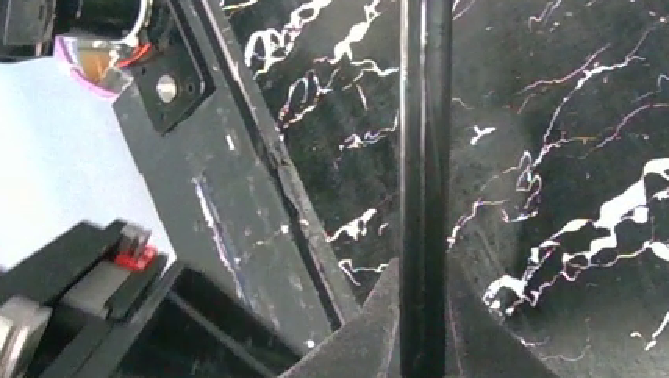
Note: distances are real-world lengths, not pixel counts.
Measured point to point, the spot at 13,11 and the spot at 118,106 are 15.0 cm apart.
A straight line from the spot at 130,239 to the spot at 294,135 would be 26.0 cm long.
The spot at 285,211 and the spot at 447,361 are 38.0 cm apart.
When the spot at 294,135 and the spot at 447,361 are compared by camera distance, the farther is the spot at 294,135.
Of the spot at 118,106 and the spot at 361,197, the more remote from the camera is the spot at 118,106.
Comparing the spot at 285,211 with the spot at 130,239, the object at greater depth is the spot at 285,211.
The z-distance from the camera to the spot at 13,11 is 43.0 cm.
